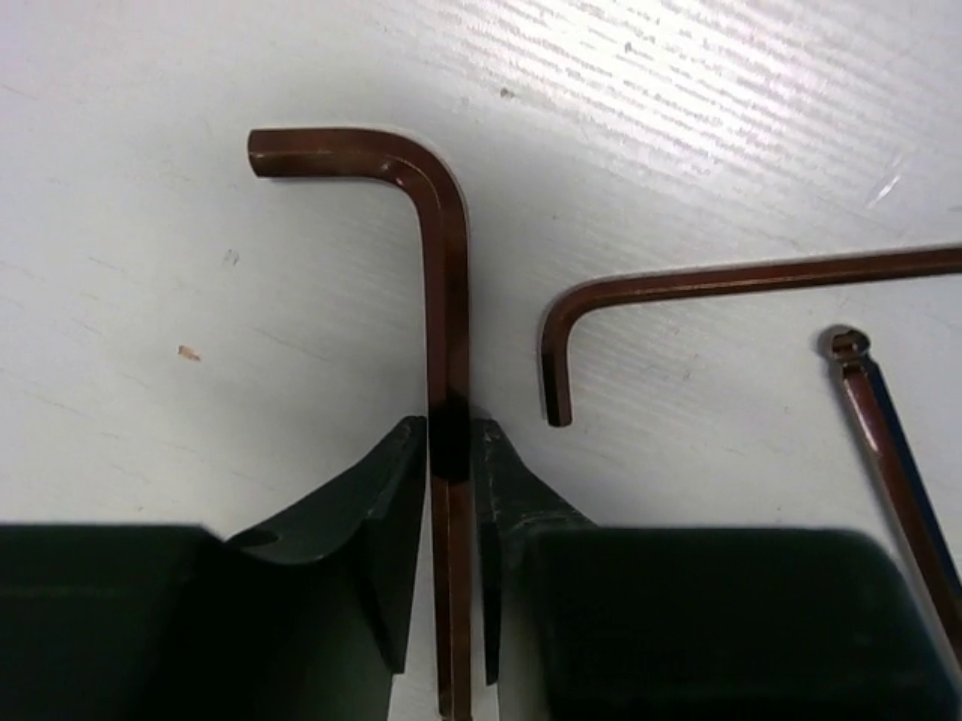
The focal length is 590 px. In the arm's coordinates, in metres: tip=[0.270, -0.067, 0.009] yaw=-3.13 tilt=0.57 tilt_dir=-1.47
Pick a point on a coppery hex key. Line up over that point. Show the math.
Coppery hex key: pixel (860, 374)
Going straight down, the gripper lands at: (448, 431)
Error right in the picture ≈ 0.094 m
Error up in the picture ≈ 0.019 m
Picture right, in the arm's axes = (cos(yaw), sin(yaw)) = (cos(-3.13), sin(-3.13)) = (-1.000, -0.012)
Picture up, in the arm's axes = (-sin(yaw), cos(yaw)) = (0.012, -1.000)
Move = error right × picture right + error up × picture up = 0.094 × (-1.000, -0.012) + 0.019 × (0.012, -1.000) = (-0.094, -0.020) m
Goal = tip + move = (0.270, -0.067) + (-0.094, -0.020) = (0.176, -0.087) m
Distance to move = √((-0.094)² + (-0.020)²) = 0.096 m
Lined up to begin with (within 0.02 m)? 0.096 ≥ 0.02, so no
